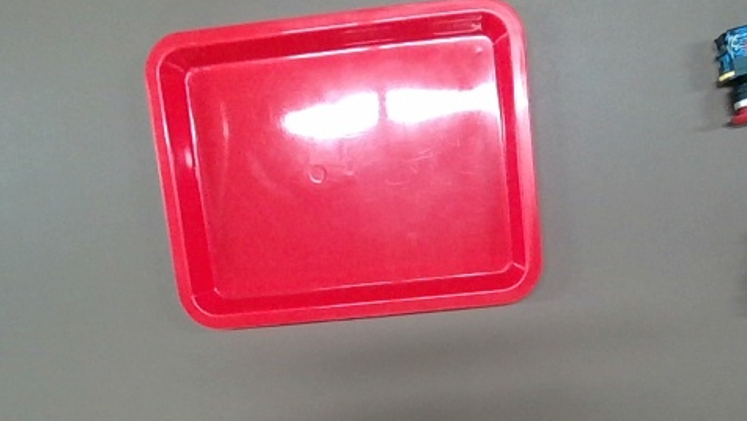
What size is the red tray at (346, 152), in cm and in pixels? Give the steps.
Actual size ≈ 32.9 cm
Opposite edges: (162, 187), (532, 145)
Size in the image = √((532 − 162)² + (187 − 145)²) = 372 px
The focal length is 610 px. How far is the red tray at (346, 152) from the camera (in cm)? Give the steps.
Depth = focal length × actual size / size in the image = 610 × 32.9 / 372 = 53.9 cm
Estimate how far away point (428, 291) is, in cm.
55.8
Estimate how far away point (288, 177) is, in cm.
56.2
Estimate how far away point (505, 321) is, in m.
0.57
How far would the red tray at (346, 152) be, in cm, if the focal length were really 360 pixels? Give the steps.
Depth = focal length × actual size / size in the image = 360 × 32.9 / 372 = 31.8 cm
